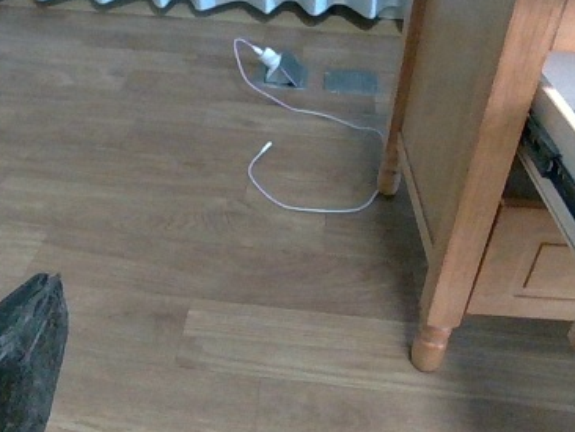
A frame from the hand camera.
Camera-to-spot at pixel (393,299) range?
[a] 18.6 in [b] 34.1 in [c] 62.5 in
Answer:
b
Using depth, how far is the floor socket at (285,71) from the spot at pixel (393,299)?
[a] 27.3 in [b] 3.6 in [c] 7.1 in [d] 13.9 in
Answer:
a
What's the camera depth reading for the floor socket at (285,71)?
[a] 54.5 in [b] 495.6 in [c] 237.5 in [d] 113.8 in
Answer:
a
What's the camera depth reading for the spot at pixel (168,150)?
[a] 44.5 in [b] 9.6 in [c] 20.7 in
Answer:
a
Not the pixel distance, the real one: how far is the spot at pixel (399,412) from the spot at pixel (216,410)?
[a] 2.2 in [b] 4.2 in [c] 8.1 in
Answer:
c
